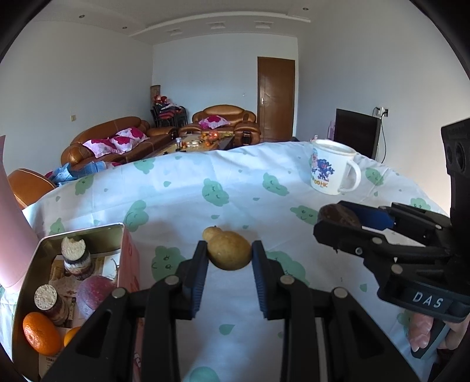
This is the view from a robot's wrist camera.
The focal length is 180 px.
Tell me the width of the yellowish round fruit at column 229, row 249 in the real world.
2.6 cm
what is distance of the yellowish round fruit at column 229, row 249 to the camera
10.5 cm
